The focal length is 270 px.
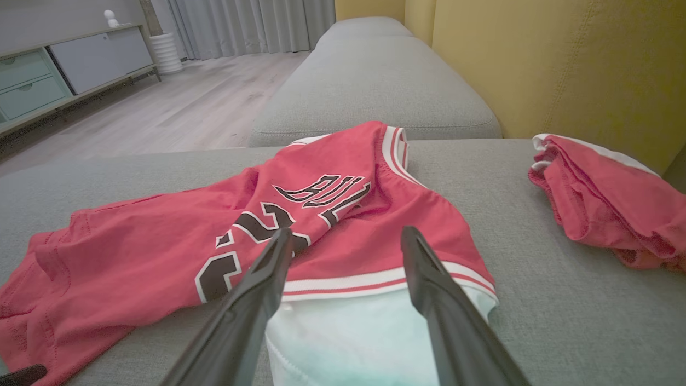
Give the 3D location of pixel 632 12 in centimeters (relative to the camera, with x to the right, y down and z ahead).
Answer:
(40.7, -25.6, 36.7)

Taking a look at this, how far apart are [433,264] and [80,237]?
29.0 cm

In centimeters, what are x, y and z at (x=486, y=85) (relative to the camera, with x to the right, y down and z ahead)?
(35.9, -26.8, 69.1)

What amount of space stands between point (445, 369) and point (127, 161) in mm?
526

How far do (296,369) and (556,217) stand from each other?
0.246 m

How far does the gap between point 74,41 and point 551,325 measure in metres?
2.781

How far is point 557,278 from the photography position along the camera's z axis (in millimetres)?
193

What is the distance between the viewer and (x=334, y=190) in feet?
0.853

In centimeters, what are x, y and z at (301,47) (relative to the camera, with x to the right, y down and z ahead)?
(-49.3, -173.8, 336.4)

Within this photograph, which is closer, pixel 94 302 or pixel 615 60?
pixel 94 302

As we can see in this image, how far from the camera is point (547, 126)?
49.6 cm

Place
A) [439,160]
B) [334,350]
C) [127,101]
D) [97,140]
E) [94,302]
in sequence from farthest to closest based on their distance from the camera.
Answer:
[127,101] > [97,140] > [439,160] > [94,302] > [334,350]

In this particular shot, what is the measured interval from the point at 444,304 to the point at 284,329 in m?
0.125

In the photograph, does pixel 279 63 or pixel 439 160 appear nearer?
pixel 439 160

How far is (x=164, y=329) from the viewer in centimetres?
17.8

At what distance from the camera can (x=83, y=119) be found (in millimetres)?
1921

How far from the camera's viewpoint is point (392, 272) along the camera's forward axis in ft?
0.625

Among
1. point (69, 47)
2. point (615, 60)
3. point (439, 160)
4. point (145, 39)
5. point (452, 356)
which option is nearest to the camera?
point (452, 356)

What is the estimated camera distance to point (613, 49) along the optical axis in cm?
39.6

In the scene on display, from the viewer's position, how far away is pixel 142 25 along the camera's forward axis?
2.404 meters

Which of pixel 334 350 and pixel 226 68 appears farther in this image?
pixel 226 68

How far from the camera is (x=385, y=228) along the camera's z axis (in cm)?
20.4

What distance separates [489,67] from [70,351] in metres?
0.860
